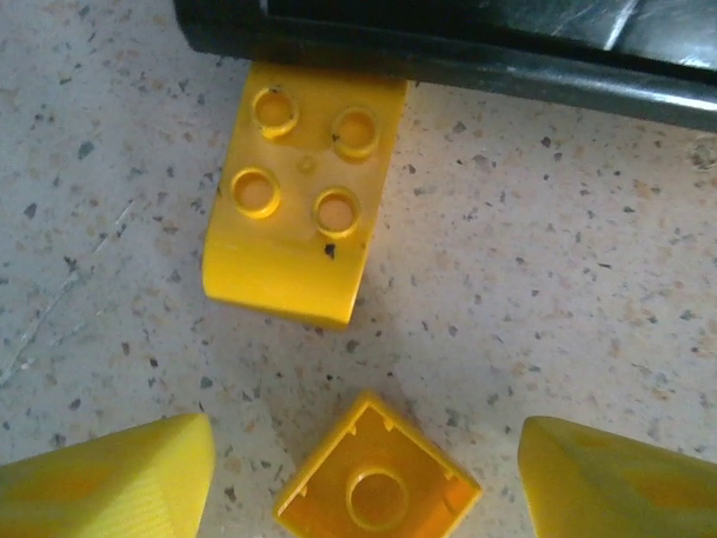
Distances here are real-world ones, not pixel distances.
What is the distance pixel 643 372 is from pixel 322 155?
93 millimetres

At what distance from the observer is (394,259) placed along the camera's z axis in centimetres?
10.9

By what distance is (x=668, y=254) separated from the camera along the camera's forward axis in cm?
11.2

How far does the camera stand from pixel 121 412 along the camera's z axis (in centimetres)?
10.5

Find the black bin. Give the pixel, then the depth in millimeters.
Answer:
(453,42), 78 millimeters

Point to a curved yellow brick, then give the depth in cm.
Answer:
(298, 213), 8.9 cm

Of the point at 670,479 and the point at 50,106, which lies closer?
the point at 670,479

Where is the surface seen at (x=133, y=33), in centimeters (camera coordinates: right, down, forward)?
(-5.4, -5.6, 10.8)

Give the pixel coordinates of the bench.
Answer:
(570, 284)

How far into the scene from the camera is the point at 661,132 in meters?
0.113

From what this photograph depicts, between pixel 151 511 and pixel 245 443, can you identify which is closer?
pixel 151 511

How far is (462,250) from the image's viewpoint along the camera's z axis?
110 millimetres

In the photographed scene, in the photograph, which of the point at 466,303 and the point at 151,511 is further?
the point at 466,303

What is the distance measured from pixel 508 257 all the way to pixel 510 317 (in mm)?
14

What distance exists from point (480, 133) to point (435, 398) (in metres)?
0.065

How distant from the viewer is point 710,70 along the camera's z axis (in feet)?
0.257

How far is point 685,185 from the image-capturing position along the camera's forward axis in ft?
0.371

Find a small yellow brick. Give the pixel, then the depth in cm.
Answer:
(377, 498), 9.5 cm

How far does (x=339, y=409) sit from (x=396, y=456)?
0.059 feet

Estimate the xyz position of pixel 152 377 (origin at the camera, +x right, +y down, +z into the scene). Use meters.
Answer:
(-0.048, 0.025, 0.106)

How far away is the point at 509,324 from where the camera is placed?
4.32 inches
